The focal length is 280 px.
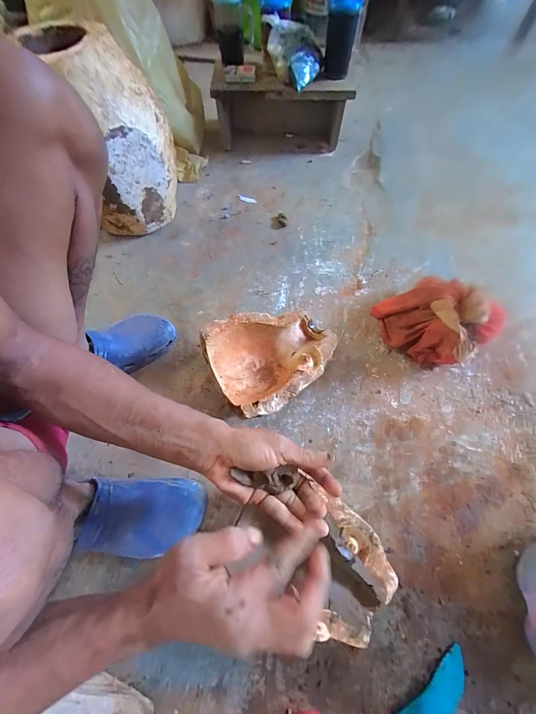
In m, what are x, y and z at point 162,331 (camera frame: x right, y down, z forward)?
(-0.211, -0.051, 0.560)

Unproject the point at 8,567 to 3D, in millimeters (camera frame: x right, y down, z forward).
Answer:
(-112, 91, 121)

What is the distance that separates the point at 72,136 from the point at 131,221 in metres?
0.43

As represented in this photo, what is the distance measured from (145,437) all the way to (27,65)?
342 mm

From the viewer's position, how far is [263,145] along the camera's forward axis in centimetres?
90.4

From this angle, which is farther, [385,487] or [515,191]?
[515,191]

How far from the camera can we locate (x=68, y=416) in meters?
0.30

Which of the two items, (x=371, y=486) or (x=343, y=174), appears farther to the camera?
(x=343, y=174)

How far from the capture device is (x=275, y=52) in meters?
0.67

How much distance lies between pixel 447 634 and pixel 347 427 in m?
0.31

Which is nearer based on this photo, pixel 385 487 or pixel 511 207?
pixel 385 487

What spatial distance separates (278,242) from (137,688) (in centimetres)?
83.9

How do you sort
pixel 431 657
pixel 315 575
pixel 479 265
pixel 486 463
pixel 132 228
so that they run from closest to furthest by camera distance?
pixel 315 575 → pixel 431 657 → pixel 486 463 → pixel 479 265 → pixel 132 228

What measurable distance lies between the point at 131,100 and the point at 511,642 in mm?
1071

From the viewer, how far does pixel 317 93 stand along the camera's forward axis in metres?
0.71

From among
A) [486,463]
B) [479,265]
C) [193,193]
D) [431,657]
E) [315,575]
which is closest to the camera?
[315,575]

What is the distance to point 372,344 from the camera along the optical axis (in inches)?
23.37

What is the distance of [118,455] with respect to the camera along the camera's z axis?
1.683ft

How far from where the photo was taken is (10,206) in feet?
0.87

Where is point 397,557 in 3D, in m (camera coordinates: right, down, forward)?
(0.203, 0.314, 0.437)

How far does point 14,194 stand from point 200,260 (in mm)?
438

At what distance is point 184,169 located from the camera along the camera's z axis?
32.23 inches

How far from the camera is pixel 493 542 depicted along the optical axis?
43.8 centimetres
